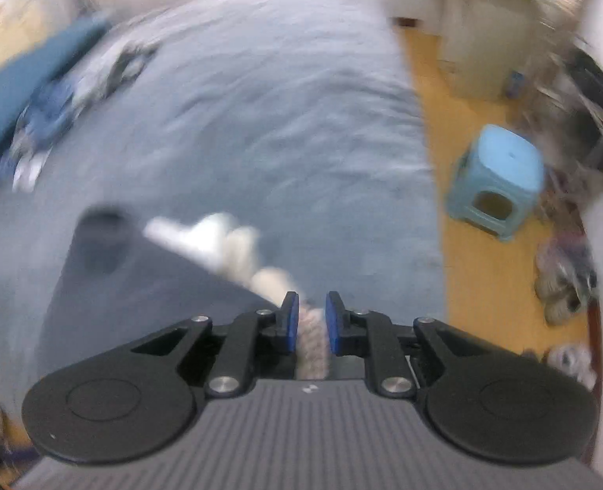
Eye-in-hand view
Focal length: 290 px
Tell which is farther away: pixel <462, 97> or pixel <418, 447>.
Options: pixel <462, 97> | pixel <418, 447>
pixel <462, 97>
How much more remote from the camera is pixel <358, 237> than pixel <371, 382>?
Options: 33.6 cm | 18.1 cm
33.6 cm
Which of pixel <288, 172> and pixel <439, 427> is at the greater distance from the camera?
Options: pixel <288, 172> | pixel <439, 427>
pixel <288, 172>
